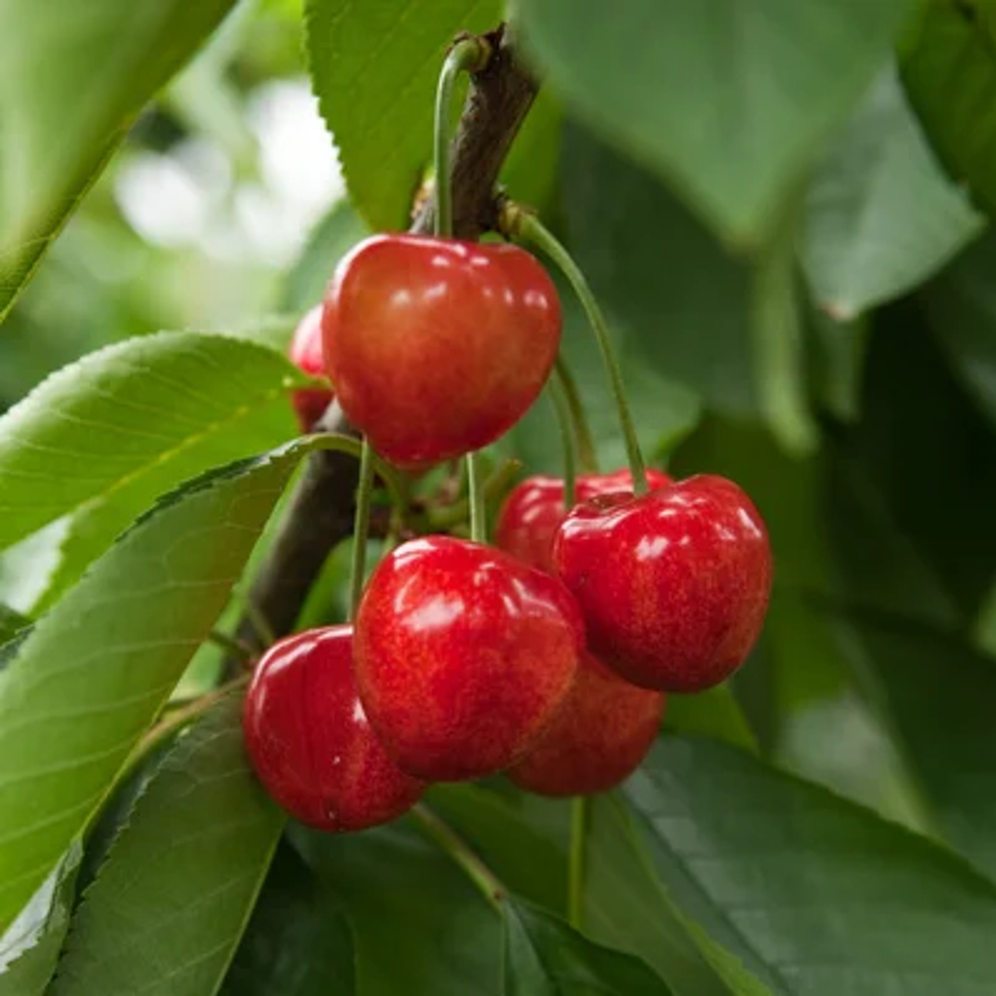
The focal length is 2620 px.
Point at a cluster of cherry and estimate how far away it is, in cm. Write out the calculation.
Location: (510, 605)
Endpoints: (465, 245), (520, 785)
Apparent size = sqrt((520 - 465)**2 + (785 - 245)**2) = 543 px
Real size ~ 5.4 cm
Distance = focal length * real size / apparent size = 2620 * 5.4 / 543 = 26.1 cm
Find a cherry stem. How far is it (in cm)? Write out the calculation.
Location: (597, 323)
Endpoints: (520, 205), (645, 493)
Apparent size = sqrt((645 - 520)**2 + (493 - 205)**2) = 314 px
Real size ~ 3.3 cm
Distance = focal length * real size / apparent size = 2620 * 3.3 / 314 = 27.5 cm
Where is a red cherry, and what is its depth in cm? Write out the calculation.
Location: (463, 657)
Endpoints: (453, 780), (470, 542)
Apparent size = sqrt((470 - 453)**2 + (780 - 542)**2) = 239 px
Real size ~ 2.3 cm
Distance = focal length * real size / apparent size = 2620 * 2.3 / 239 = 25.2 cm
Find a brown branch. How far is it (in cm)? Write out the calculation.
Location: (340, 470)
Endpoints: (260, 640), (510, 46)
Apparent size = sqrt((510 - 260)**2 + (640 - 46)**2) = 644 px
Real size ~ 7.5 cm
Distance = focal length * real size / apparent size = 2620 * 7.5 / 644 = 30.5 cm
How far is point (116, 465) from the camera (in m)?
0.30
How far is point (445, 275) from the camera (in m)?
0.25
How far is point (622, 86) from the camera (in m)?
0.19
